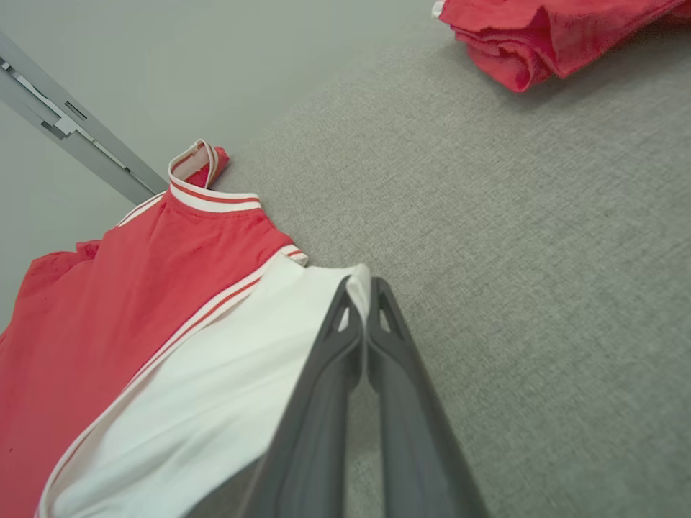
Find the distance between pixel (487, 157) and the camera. 17.4 cm
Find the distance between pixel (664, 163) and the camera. 12.7 cm
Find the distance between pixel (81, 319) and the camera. 25.1 cm
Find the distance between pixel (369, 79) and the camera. 30.7 cm
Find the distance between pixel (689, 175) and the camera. 12.0 cm
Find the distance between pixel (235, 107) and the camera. 63.7 cm
